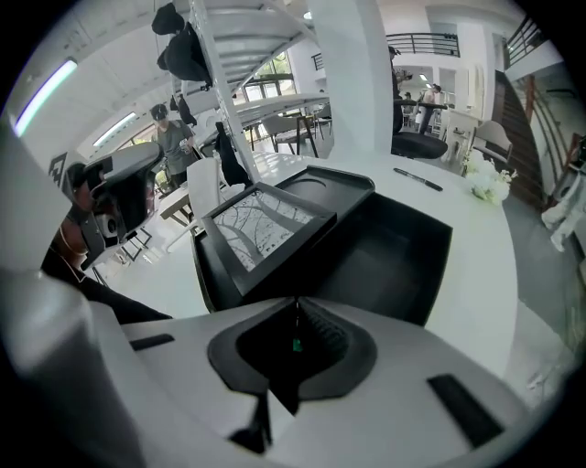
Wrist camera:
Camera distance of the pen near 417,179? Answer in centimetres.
28.3 centimetres.
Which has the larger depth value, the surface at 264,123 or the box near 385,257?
The surface at 264,123.
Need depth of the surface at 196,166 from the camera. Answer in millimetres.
517 millimetres.
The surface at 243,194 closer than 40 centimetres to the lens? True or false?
True.
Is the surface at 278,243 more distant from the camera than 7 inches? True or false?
False.
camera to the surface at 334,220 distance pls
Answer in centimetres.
13.9 centimetres.
